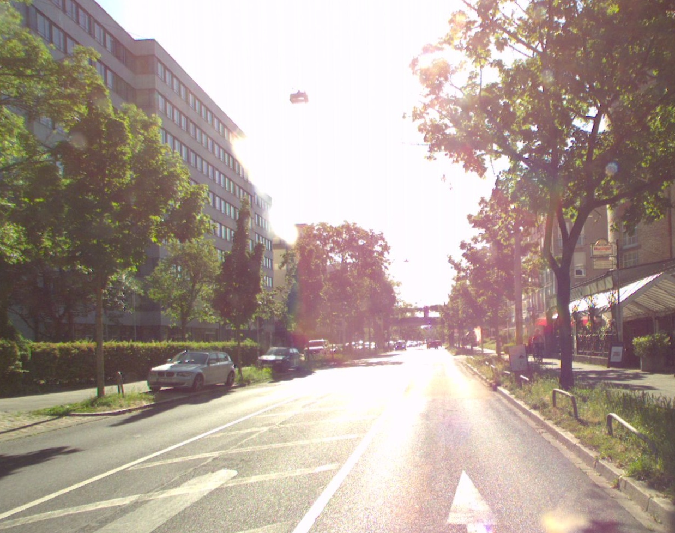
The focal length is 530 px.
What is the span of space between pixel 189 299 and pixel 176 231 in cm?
2977

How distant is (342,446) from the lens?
774 cm

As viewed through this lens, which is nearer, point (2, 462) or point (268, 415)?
point (2, 462)

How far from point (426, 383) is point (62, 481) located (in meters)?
14.4

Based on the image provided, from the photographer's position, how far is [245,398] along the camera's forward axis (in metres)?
16.2

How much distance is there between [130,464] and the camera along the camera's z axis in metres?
7.21

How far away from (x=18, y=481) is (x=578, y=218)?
10946 millimetres

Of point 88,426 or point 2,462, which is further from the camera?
point 88,426

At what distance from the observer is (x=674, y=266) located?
21.7 metres

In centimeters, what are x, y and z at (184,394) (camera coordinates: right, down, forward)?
(-487, 424, 1815)

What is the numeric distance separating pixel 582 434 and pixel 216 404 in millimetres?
10767

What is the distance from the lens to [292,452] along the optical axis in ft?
24.3

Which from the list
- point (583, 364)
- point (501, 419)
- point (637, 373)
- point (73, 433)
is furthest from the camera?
point (583, 364)

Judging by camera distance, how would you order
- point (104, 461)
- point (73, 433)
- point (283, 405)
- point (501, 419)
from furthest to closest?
point (283, 405) → point (73, 433) → point (501, 419) → point (104, 461)

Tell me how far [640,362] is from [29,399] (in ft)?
66.4

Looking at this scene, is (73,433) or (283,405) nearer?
(73,433)

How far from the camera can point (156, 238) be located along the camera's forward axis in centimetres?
1698

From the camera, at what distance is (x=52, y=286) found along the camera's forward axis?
39869 mm

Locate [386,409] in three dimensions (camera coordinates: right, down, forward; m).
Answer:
(1.16, 3.22, 11.74)

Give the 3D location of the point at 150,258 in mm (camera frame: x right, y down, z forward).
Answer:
(-5074, -112, 16200)

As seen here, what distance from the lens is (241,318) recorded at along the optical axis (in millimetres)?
24925

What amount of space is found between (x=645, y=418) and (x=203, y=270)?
138 ft

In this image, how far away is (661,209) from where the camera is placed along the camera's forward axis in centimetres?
1237
